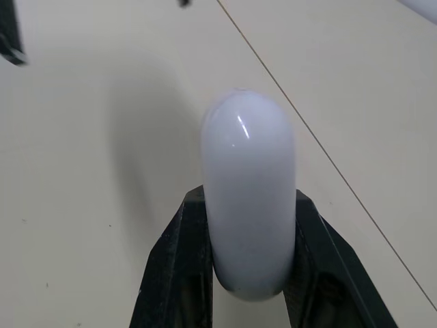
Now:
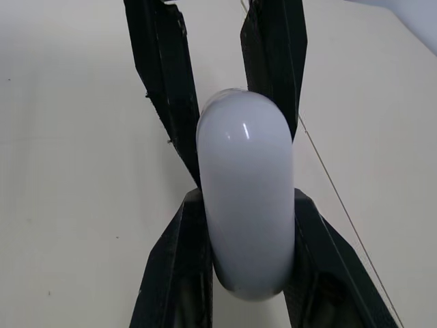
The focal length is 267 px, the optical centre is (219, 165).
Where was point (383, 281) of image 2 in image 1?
[384, 230]
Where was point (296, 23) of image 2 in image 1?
moved
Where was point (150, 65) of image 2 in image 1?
moved
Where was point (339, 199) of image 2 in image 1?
[330, 157]
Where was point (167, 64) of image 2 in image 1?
moved
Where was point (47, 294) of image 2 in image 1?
[36, 278]
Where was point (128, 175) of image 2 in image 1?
[108, 161]
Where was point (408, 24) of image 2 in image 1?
out of view
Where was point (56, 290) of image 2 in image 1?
[44, 273]
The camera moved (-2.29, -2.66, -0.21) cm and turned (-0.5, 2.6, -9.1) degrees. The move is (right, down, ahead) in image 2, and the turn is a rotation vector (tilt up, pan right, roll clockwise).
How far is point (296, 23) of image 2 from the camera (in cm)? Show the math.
In image 1: it moved, so can't triangulate
Estimated depth: about 7.6 cm
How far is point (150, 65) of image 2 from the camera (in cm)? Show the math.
In image 1: it moved, so can't triangulate
Estimated depth: about 7.2 cm
